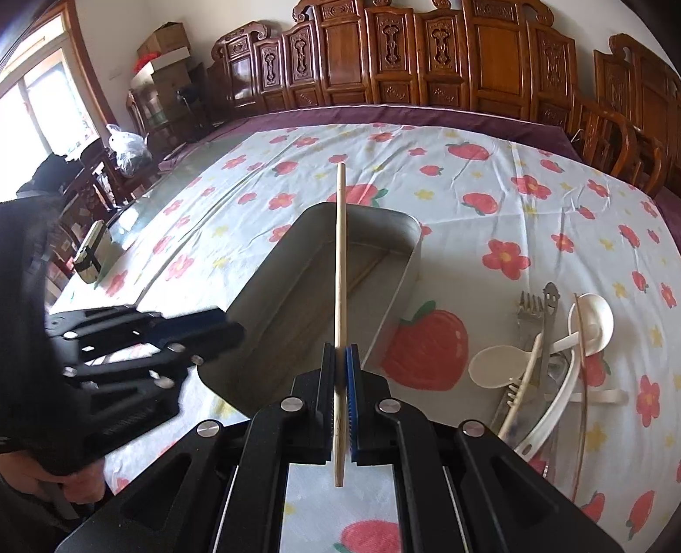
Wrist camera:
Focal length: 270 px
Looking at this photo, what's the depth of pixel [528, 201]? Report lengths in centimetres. 29.8 cm
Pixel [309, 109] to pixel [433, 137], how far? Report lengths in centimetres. 94.0 cm
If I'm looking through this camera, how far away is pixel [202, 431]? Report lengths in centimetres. 6.2 cm
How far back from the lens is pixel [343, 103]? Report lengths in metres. 1.123 m
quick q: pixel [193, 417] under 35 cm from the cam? Yes
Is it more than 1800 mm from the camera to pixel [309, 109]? No
